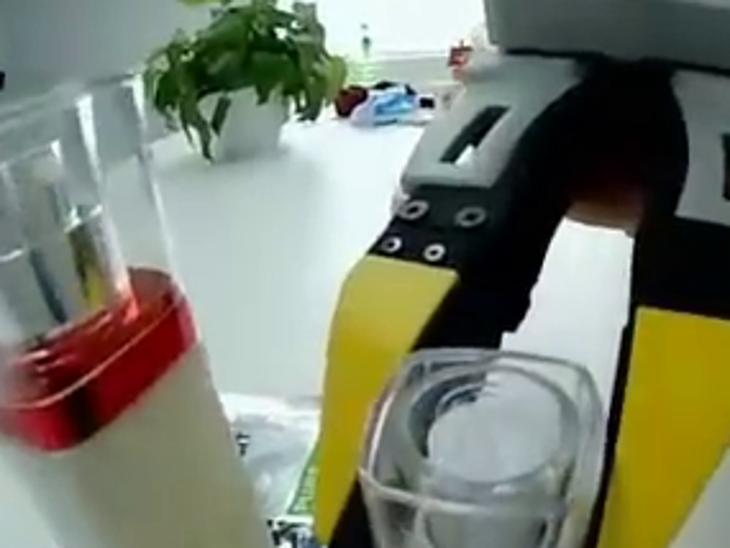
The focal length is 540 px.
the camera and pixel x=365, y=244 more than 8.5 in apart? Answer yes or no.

yes

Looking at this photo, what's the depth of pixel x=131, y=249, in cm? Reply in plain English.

Pixel x=131, y=249 has a depth from the camera of 9.2 cm.

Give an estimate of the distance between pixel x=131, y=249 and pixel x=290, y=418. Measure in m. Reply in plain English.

The segment joining pixel x=131, y=249 and pixel x=290, y=418 has a length of 0.172 m.

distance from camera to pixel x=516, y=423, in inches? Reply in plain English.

Along the camera's viewing axis, pixel x=516, y=423 is 2.3 in out.

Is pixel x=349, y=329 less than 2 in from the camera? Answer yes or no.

no

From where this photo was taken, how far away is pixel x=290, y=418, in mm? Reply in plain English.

From the viewpoint of this photo, pixel x=290, y=418 is 249 mm away.

